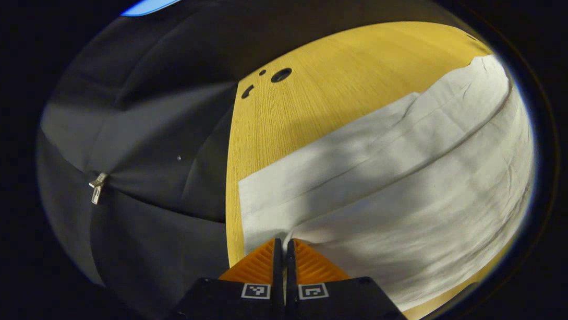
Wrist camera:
In terms of distance to the camera, which is greater: pixel (366, 251) or the yellow wooden table @ (316, 83)? Answer in a sentence.
=> Checking pixel (366, 251) against the yellow wooden table @ (316, 83), the farther from the camera turns out to be the yellow wooden table @ (316, 83).
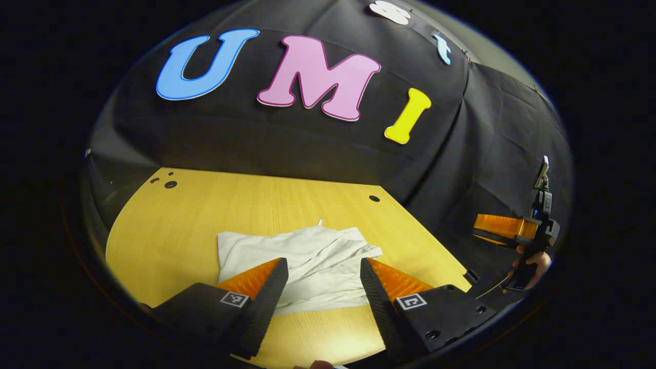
In terms of distance to the camera, which is greater: pixel (390, 284) or the table @ (204, 205)? Answer in a sentence.
=> Checking pixel (390, 284) against the table @ (204, 205), the farther from the camera turns out to be the table @ (204, 205).
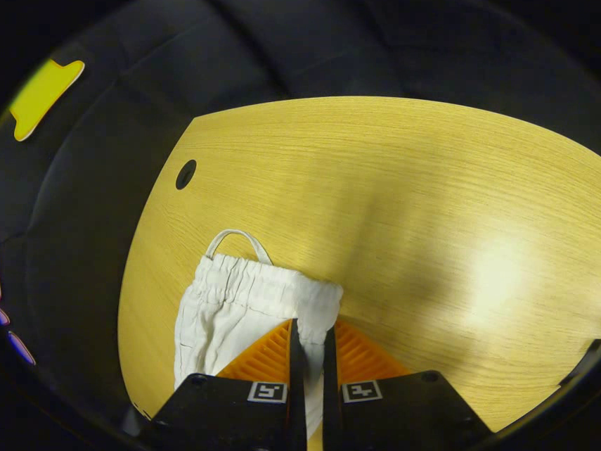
In terms of distance to the camera, which is greater: the elastic waist @ (260, 283) or the small square marker tag @ (267, 391)? Answer in a sentence.
=> Checking the elastic waist @ (260, 283) against the small square marker tag @ (267, 391), the farther from the camera turns out to be the elastic waist.
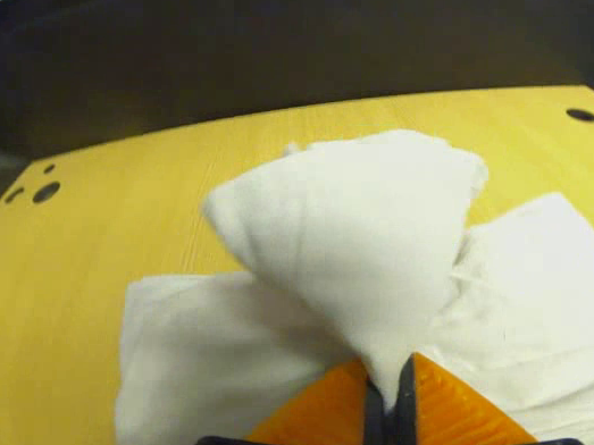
In terms of distance to the camera, which is greater: pixel (329, 103) or pixel (285, 418)? Answer in a sentence.
=> Checking pixel (329, 103) against pixel (285, 418), the farther from the camera turns out to be pixel (329, 103).
